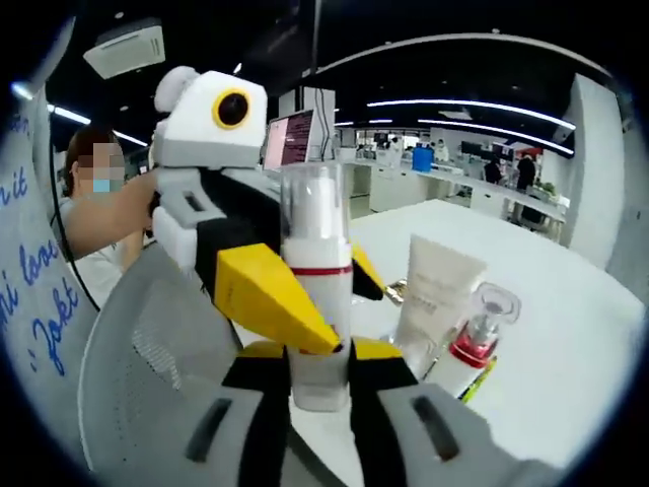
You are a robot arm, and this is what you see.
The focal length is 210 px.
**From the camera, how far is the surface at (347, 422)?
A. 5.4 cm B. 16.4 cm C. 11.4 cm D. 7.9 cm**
B

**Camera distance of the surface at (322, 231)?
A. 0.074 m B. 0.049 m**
A

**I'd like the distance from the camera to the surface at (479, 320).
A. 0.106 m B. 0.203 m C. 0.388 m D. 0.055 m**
A

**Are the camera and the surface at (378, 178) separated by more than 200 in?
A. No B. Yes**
A

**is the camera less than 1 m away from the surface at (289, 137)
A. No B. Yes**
B

